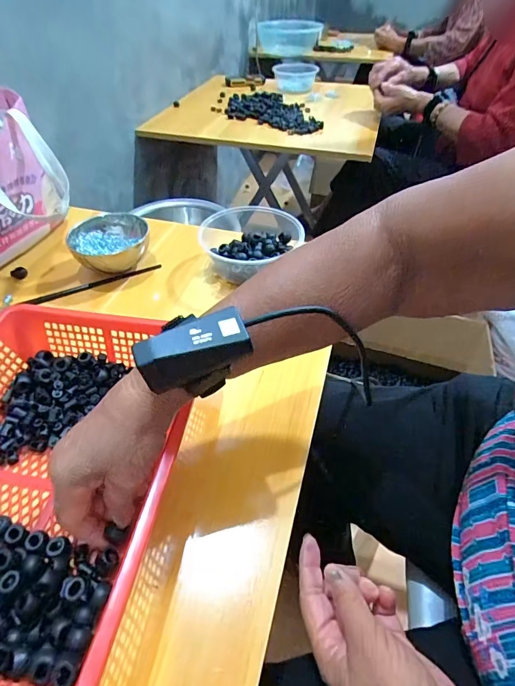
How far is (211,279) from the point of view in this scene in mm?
543

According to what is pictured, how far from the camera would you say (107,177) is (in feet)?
3.021

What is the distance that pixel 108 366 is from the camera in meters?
0.393

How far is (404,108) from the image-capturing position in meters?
1.015

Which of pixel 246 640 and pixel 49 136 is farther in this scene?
pixel 49 136

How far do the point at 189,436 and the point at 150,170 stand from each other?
2.960 ft

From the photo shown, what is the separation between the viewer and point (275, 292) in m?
0.273

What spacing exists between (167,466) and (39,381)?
0.188 m

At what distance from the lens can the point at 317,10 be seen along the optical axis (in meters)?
1.665

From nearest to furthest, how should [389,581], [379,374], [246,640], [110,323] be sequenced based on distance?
[246,640], [110,323], [389,581], [379,374]

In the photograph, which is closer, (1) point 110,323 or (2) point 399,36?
(1) point 110,323

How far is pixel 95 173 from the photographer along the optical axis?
0.897m

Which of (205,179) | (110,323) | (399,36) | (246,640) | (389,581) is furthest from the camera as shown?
(399,36)

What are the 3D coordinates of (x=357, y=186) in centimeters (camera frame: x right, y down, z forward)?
(28.6, -44.7, 110.3)

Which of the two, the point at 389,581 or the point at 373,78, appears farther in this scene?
the point at 373,78

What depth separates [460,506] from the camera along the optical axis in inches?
13.15

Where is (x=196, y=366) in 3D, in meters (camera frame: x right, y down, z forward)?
(-0.038, 0.015, 0.238)

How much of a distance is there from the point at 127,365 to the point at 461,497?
0.338 metres

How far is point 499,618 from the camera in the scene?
252 mm

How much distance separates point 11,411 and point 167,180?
3.005ft

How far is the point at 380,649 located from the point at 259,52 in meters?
1.779

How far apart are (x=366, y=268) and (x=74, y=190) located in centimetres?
82.6

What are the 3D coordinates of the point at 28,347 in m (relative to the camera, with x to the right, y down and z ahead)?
(-0.243, 0.004, 0.403)
